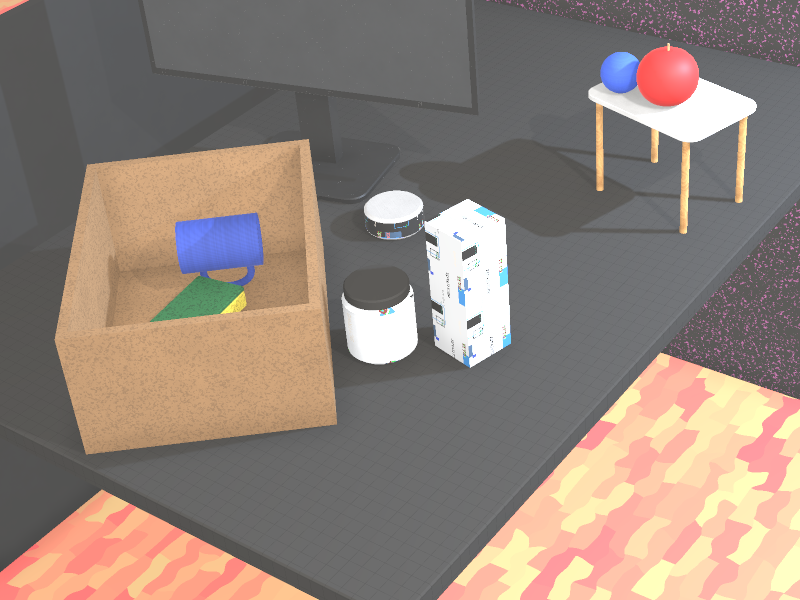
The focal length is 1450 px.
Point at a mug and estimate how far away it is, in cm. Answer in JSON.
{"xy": [220, 245], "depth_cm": 191.1}
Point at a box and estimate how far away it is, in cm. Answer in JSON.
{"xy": [468, 281], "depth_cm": 173.0}
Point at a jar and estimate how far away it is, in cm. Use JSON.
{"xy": [379, 314], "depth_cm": 177.2}
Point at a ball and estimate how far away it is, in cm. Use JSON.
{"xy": [620, 72], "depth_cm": 198.5}
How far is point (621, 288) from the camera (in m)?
1.912
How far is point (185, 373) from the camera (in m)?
1.671
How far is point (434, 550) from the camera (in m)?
1.548
